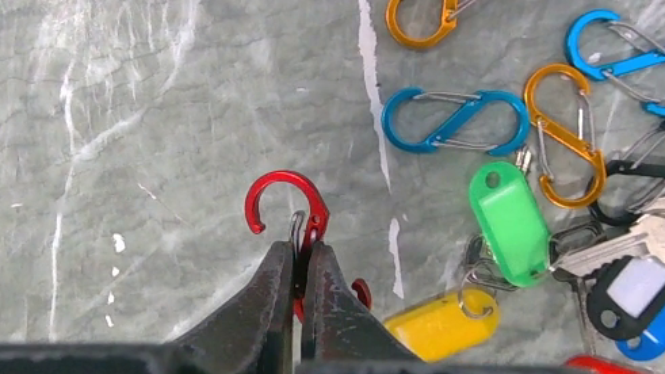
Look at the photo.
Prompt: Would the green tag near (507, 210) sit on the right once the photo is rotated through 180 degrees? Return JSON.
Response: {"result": "no"}

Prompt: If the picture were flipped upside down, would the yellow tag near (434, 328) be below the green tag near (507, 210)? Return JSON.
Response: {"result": "no"}

